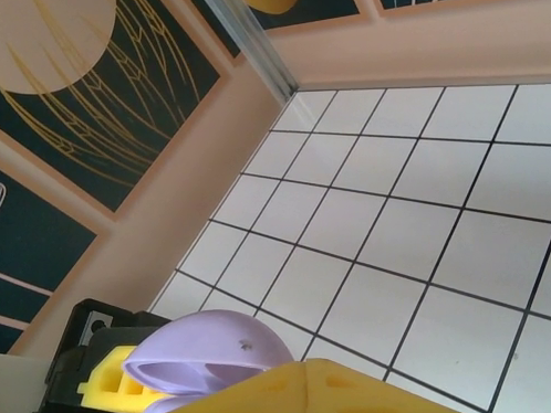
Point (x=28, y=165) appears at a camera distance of 616 millimeters.
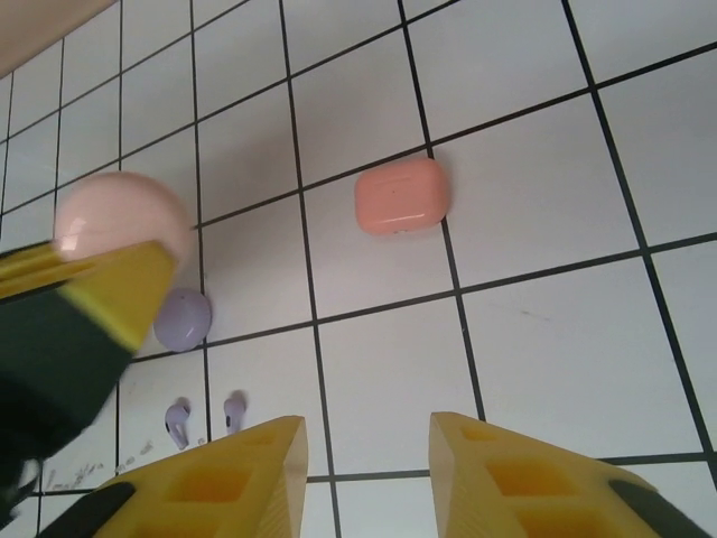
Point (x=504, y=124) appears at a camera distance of 273 millimeters.
